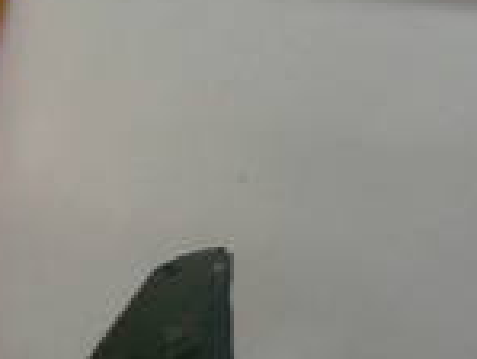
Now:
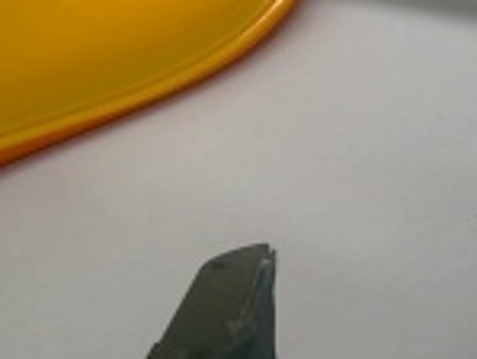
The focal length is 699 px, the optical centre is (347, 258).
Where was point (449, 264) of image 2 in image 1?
[204, 234]
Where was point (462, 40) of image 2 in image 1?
[214, 6]
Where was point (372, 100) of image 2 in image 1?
[124, 77]
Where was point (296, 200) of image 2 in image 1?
[45, 189]
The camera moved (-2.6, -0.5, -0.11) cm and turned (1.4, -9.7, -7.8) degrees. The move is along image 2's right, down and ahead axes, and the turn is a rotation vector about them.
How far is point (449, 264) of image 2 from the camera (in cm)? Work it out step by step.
Same point in image 1: (204, 234)
Lens distortion: small
Without the rotation = (204, 234) rotated by (-1.4, 9.7, 7.8) degrees = (327, 241)
Disparity in x = 327 - 449 = -122 px
Pixels from centre = 327 - 347 = -20 px
Depth = (focal length * move right - pixels from centre * move ahead) / disparity = (699 * (-2.6) - (-20) * (-0.11)) / (-122) = (-1817.4 - 2.2) / (-122) = -1819.6 / (-122) = 14.9 cm
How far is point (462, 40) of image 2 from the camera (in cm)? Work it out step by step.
Same point in image 1: (214, 6)
Lens distortion: small
Without the rotation = (214, 6) rotated by (-1.4, 9.7, 7.8) degrees = (367, 21)
Disparity in x = 367 - 462 = -95 px
Pixels from centre = 367 - 347 = 20 px
Depth = (focal length * move right - pixels from centre * move ahead) / disparity = (699 * (-2.6) - 20 * (-0.11)) / (-95) = (-1817.4 - (-2.2)) / (-95) = -1815.2 / (-95) = 19.1 cm
